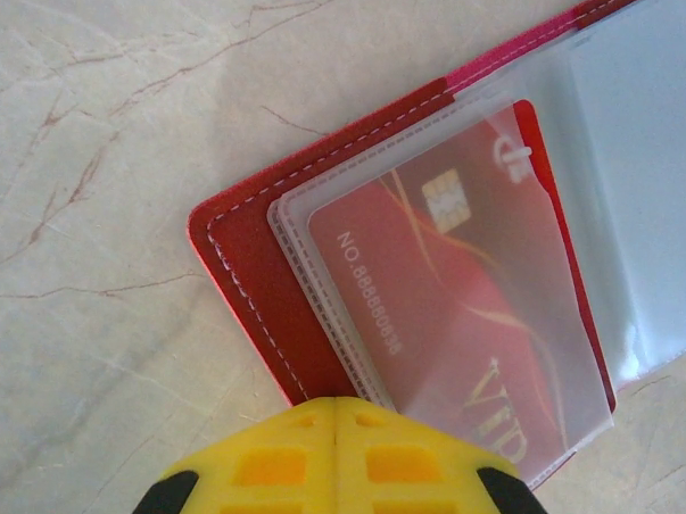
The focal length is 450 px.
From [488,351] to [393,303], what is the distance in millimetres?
27

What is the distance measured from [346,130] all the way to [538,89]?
1.90 inches

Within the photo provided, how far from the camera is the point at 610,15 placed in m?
0.11

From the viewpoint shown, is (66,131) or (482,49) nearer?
(66,131)

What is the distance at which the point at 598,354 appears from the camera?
0.11 meters

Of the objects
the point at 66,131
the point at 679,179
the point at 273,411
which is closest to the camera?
the point at 66,131

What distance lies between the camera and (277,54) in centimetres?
8.1

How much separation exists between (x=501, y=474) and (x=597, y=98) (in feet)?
0.30

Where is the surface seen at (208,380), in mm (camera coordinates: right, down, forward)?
(-26, 24, 85)

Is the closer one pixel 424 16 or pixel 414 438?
pixel 414 438

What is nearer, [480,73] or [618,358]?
[480,73]

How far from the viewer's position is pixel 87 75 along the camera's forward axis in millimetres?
69

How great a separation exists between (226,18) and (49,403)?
73 mm

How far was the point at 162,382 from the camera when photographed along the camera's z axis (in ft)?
0.27

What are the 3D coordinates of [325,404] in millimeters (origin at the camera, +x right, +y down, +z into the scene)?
(-3, 28, 85)

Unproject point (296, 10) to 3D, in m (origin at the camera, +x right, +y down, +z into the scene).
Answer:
(-0.009, -0.045, 0.081)

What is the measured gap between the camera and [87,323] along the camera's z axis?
2.93 inches

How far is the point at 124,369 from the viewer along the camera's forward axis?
0.08m

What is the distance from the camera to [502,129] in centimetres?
8.9

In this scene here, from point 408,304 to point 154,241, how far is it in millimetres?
49

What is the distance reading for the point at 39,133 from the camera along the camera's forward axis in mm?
68

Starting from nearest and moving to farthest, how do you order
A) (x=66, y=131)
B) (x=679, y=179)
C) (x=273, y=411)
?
(x=66, y=131), (x=273, y=411), (x=679, y=179)
